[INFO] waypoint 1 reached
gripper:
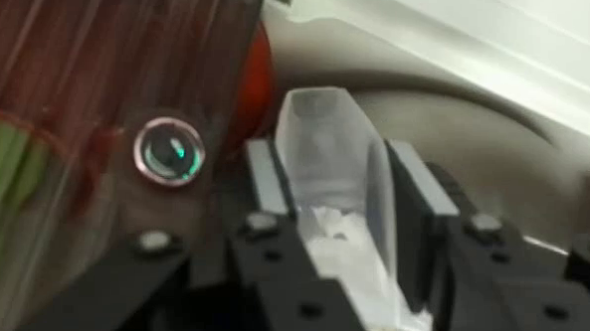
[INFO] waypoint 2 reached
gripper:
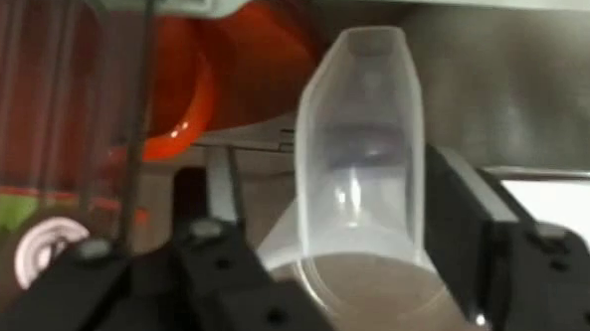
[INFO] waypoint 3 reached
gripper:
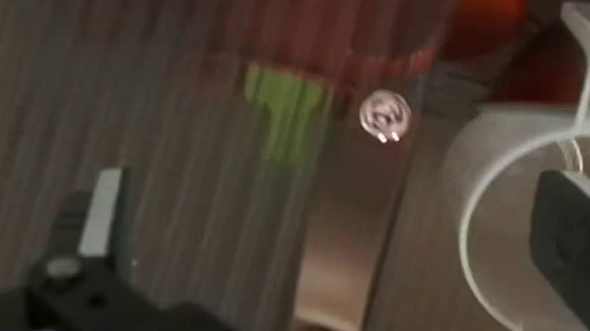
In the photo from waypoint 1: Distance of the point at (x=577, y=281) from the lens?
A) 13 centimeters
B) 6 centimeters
A)
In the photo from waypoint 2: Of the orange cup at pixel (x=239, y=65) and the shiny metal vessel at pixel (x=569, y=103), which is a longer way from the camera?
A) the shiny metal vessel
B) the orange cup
B)
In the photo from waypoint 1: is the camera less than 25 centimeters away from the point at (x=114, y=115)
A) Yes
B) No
A)
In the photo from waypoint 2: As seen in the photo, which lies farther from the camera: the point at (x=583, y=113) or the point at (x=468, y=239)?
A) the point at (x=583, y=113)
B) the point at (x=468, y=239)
A)
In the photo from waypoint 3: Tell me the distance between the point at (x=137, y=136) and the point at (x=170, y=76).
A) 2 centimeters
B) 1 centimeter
A)
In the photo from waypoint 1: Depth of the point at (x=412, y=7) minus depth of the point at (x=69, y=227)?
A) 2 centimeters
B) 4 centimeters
B)
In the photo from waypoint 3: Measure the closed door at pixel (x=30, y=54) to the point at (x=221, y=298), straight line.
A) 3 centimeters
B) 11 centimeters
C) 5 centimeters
B)
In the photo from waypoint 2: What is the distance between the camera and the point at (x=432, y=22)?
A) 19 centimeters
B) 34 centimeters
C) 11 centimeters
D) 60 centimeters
A)
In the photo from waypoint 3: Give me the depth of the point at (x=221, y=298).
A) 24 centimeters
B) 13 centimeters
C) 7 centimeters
A)
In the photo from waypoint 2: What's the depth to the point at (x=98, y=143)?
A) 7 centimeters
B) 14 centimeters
B)
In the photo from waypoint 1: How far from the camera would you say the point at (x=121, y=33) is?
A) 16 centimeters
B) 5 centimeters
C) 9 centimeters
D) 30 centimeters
A)
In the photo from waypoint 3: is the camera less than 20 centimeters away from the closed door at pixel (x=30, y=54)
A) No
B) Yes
A)
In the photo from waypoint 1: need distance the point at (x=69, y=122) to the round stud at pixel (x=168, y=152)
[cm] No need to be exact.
2 centimeters.
